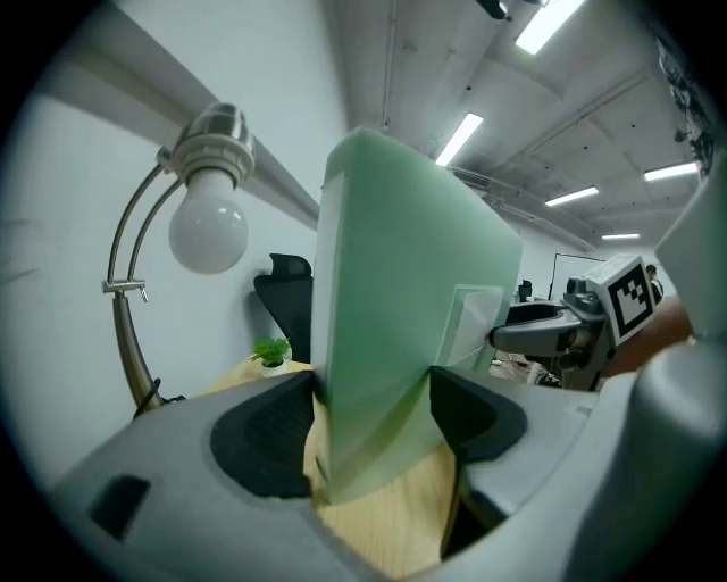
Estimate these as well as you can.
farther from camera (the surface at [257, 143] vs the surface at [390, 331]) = surface at [257, 143]
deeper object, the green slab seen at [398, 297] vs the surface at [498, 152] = surface at [498, 152]
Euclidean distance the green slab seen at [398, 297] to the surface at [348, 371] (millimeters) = 37
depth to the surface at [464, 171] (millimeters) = 2573
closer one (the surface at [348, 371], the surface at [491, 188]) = surface at [348, 371]
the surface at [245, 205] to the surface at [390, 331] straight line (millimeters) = 1007
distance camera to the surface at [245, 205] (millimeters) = 718
